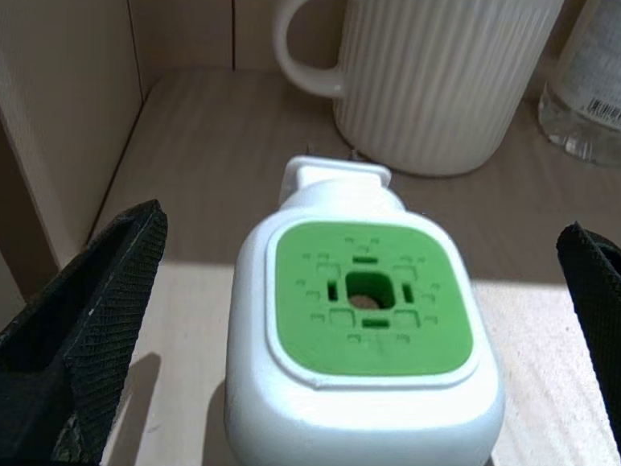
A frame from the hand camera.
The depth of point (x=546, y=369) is 17 cm.
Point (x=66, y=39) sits 17 cm from the camera.
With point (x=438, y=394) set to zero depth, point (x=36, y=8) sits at 7 cm.
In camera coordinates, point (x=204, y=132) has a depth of 25 cm.
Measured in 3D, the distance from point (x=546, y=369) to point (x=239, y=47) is 22 cm.
